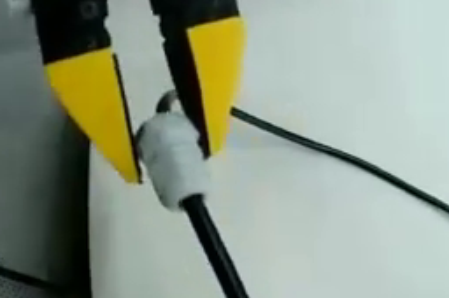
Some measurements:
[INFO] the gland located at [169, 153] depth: 11.9 cm
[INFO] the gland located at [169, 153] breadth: 2.1 cm
